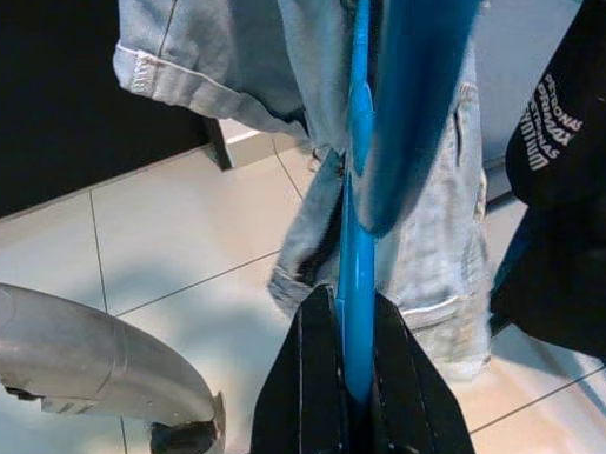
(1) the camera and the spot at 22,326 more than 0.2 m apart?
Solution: yep
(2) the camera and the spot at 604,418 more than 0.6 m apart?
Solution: yep
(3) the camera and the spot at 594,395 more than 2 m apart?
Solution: nope
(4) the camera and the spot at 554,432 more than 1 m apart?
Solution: nope
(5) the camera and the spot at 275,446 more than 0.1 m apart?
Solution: nope
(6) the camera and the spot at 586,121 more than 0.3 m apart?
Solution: yep
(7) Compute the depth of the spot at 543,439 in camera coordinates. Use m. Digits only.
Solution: 0.813
